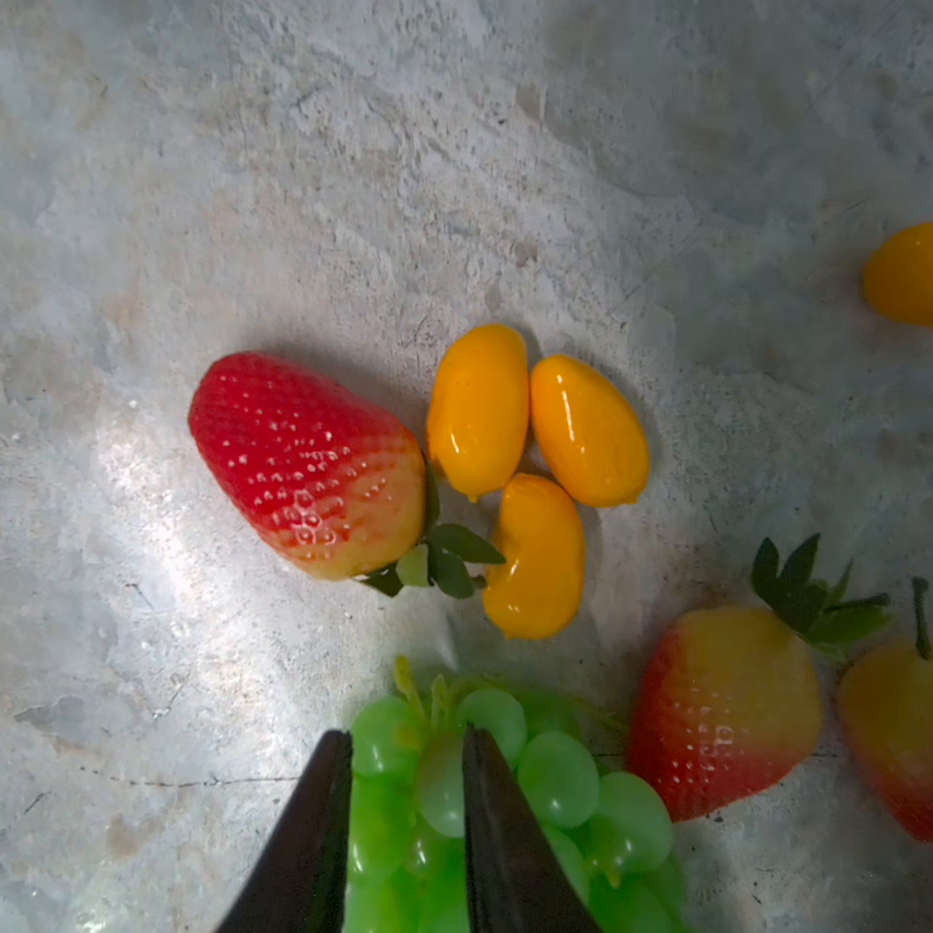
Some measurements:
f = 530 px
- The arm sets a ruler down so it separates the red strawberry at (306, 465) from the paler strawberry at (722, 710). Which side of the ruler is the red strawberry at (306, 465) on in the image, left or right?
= left
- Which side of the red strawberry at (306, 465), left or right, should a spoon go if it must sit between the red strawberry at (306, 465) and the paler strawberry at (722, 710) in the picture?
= right
